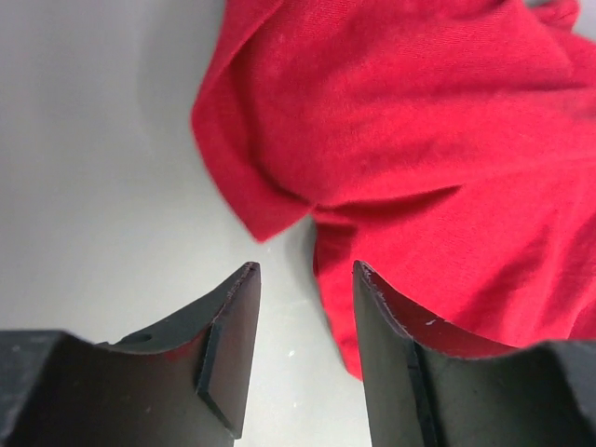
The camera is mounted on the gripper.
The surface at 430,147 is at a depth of 18.6 centimetres.
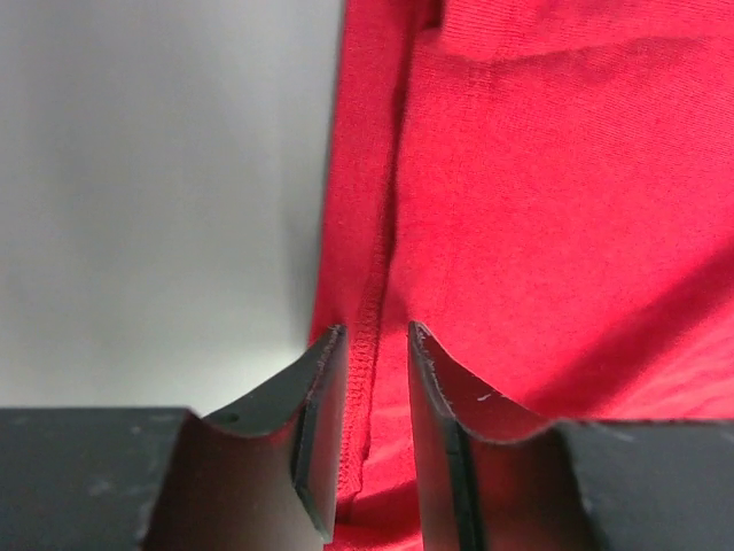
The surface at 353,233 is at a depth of 13.1 centimetres.
